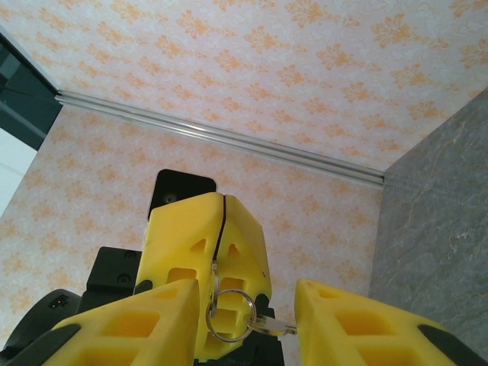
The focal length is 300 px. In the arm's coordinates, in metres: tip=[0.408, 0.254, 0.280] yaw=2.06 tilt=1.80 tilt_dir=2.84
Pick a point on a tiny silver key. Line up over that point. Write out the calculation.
Tiny silver key: at (272, 326)
Going straight down, the gripper lands at: (248, 292)
Gap right in the image ≈ -0.009 m, ignoring height (the point only appears right of the landing spot because of the viewpoint)
Gap up in the image ≈ 0.031 m, ignoring height (the point only appears below the landing spot because of the viewpoint)
Image right, in the arm's axes = (cos(yaw), sin(yaw)) = (cos(2.06), sin(2.06)) = (-0.470, 0.883)
Image up, in the arm's axes = (-sin(yaw), cos(yaw)) = (-0.883, -0.470)
Move = gap right * image right + gap up * image up = -0.009 * (-0.470, 0.883) + 0.031 * (-0.883, -0.470) = (-0.023, -0.023) m
New position = tip + move = (0.408, 0.254) + (-0.023, -0.023) = (0.385, 0.231) m
Distance to move = sqrt((-0.023)^2 + (-0.023)^2) = 0.033 m
Lined up before the move (within 0.02 m)? 0.033 >= 0.02, so no
